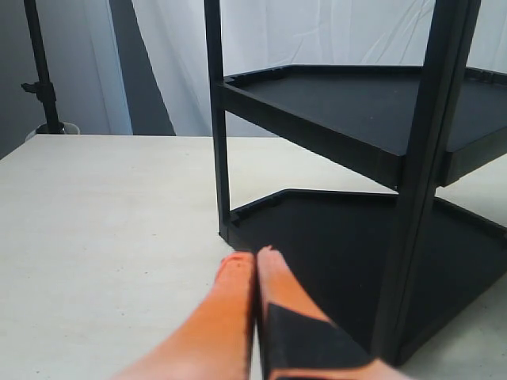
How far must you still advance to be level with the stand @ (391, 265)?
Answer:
118 mm
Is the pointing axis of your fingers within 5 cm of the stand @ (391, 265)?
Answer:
no
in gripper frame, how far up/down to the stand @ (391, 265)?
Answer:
down 75 mm
